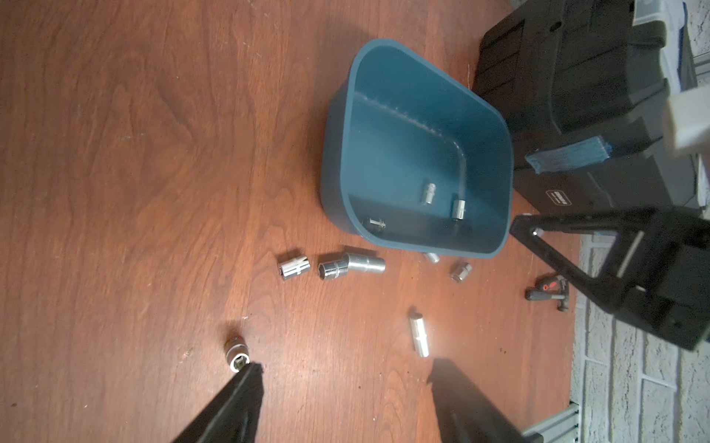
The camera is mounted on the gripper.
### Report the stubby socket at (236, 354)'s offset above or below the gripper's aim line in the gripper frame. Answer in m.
Move 0.077 meters down.

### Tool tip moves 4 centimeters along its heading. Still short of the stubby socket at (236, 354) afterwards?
yes

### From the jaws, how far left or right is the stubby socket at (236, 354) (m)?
0.085 meters to the left, more or less.

